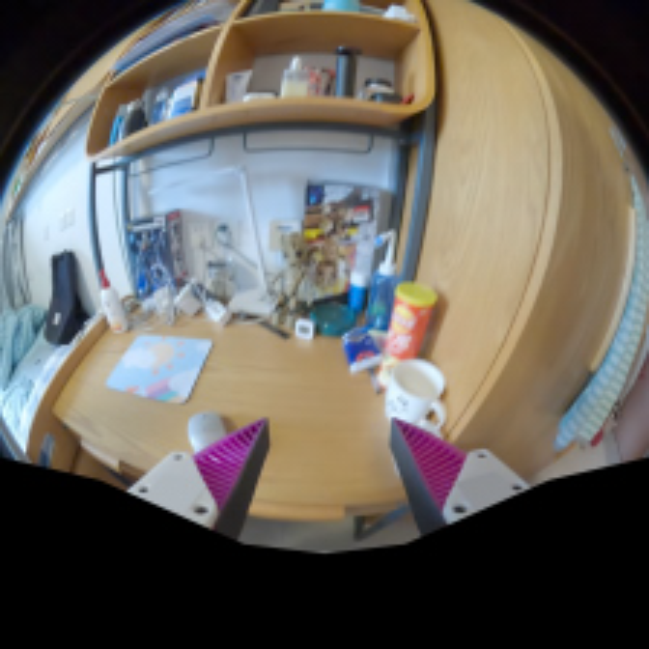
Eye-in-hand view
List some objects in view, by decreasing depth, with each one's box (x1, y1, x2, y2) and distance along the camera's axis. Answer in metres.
white desk lamp: [148, 165, 275, 316], 0.731 m
blue bottle: [348, 269, 368, 316], 0.683 m
blue bottle: [365, 232, 400, 330], 0.588 m
blue snack packet: [342, 327, 382, 374], 0.554 m
white bottle with red cap: [99, 269, 127, 333], 0.537 m
blue mouse pad: [107, 336, 212, 403], 0.493 m
white mug: [385, 359, 446, 435], 0.423 m
red chip canister: [380, 281, 437, 385], 0.385 m
white computer mouse: [188, 411, 226, 452], 0.343 m

